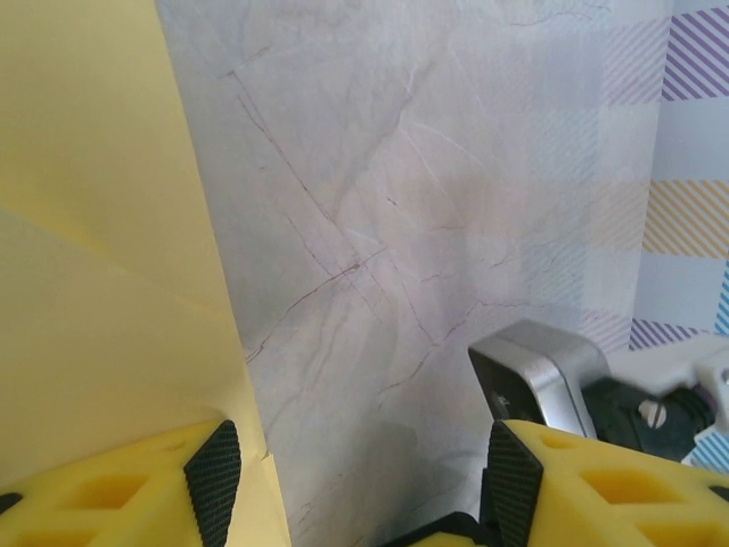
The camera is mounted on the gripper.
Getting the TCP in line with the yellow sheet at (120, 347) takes 1.7 inches left and 1.0 inches up.
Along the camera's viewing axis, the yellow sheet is 3.1 inches out.
